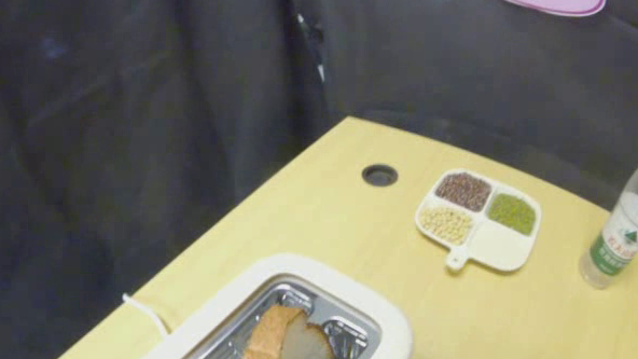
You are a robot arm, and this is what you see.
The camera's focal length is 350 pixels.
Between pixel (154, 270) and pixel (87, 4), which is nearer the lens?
pixel (87, 4)
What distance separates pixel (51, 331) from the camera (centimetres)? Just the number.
52.8
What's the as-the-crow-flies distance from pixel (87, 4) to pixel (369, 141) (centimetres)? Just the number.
57.1
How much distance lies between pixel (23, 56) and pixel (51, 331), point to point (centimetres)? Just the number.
64.4
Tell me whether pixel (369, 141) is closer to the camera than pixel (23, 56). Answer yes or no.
No.
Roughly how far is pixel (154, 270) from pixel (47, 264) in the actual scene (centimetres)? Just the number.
25.2
